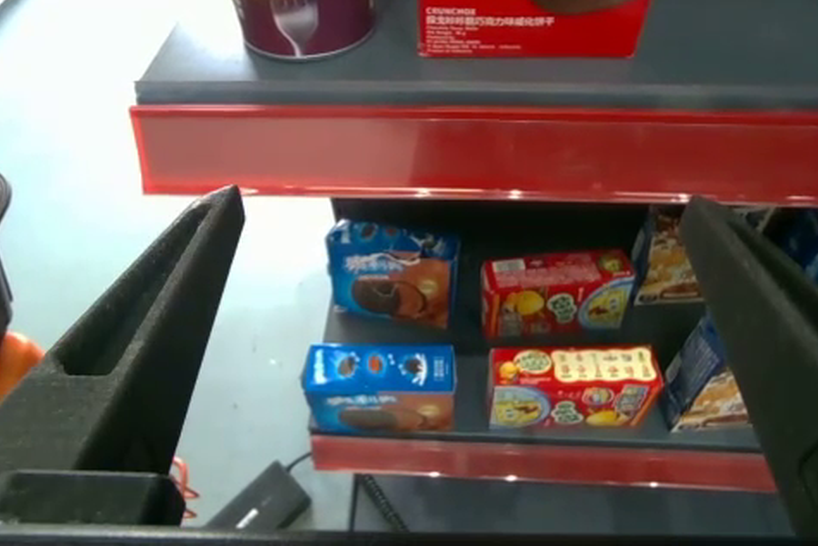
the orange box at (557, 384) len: 15 centimeters.
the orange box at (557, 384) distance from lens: 50 centimeters.
